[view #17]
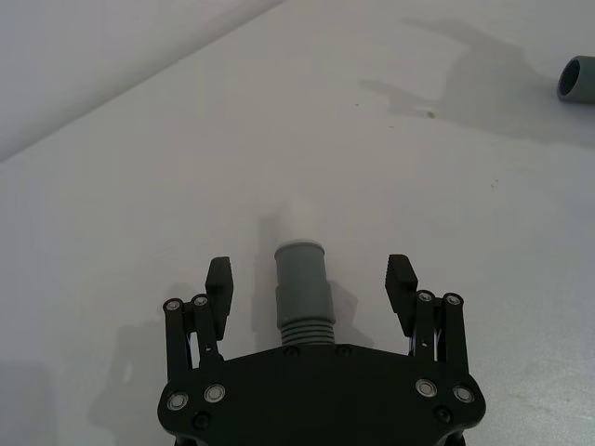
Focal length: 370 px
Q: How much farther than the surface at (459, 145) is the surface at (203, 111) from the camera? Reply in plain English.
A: Looks like 4 cm.
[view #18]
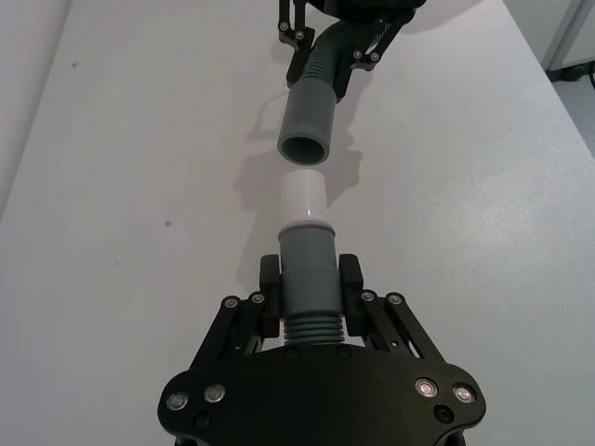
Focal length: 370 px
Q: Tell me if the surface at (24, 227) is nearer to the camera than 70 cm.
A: Yes
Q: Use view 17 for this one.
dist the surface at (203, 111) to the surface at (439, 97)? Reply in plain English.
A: About 19 cm apart.
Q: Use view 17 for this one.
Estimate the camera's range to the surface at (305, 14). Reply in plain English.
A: Looks like 38 cm.
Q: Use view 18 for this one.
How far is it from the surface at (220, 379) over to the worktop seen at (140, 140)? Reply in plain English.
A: My estimate is 35 cm.
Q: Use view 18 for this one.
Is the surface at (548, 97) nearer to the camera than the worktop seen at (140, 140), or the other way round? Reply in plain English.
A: The surface at (548, 97) is closer to the camera.
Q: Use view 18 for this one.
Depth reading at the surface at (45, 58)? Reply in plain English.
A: The camera is 51 cm from the surface at (45, 58).
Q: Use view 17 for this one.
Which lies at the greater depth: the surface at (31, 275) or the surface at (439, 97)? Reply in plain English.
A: It's the surface at (439, 97).
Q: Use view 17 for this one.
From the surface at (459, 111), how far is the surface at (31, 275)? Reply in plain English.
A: 31 cm or so.
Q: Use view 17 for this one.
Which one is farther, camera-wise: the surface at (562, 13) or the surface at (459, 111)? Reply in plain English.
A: The surface at (562, 13) is further away.
